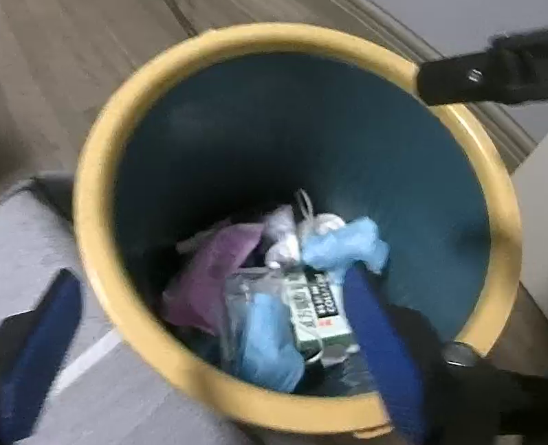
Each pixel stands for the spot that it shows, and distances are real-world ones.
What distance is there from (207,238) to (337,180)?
0.443ft

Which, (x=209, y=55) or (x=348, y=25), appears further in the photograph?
(x=348, y=25)

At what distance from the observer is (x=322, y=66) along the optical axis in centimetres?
30.1

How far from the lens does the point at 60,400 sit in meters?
0.181

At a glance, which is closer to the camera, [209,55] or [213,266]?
[209,55]

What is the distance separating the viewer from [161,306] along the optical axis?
357 mm

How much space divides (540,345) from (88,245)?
0.572 meters

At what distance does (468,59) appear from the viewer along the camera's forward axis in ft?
0.453

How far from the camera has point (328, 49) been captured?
28.8 cm

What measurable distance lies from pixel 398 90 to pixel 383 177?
0.281 feet

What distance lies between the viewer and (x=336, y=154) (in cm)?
37.7

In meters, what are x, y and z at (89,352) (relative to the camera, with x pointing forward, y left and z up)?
(0.193, 0.090, -0.069)

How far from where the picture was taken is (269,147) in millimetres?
372

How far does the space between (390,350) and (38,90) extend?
64.4cm

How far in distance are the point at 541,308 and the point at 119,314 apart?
56.4 centimetres

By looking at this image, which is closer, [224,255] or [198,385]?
[198,385]

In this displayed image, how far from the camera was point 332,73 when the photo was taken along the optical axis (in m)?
0.305

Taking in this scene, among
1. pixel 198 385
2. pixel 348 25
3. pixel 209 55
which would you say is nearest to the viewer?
pixel 198 385

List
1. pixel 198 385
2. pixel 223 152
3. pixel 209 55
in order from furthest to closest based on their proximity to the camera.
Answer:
pixel 223 152
pixel 209 55
pixel 198 385

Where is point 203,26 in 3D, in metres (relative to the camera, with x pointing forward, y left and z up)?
(0.674, 0.118, 0.341)

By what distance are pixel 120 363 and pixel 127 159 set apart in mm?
117

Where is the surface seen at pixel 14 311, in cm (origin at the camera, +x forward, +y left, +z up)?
(19.5, 13.7, -5.3)

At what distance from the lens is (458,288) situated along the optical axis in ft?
0.871
